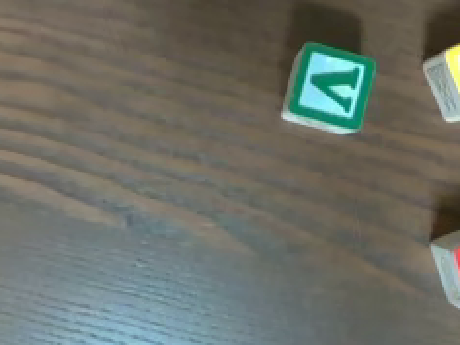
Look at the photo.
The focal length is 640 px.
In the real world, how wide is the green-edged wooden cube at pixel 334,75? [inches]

1.2

